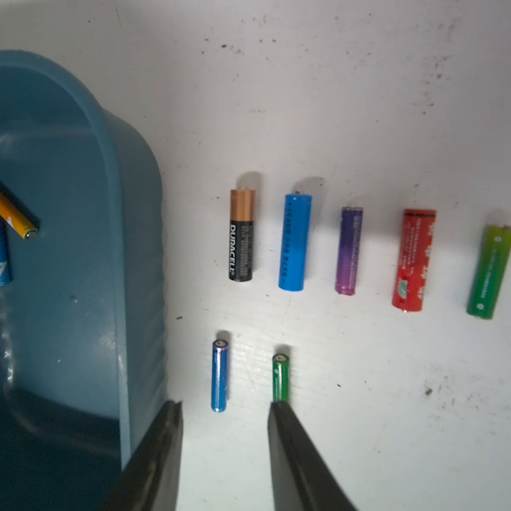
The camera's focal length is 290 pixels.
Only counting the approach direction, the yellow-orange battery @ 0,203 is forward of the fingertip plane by 0.124 metres.
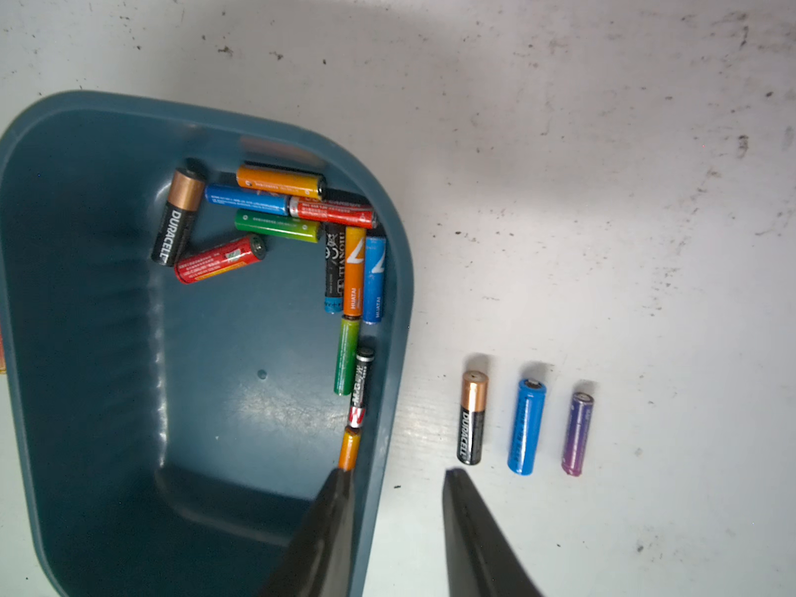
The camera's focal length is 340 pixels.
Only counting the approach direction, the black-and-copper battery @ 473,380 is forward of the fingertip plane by 0.077 metres.
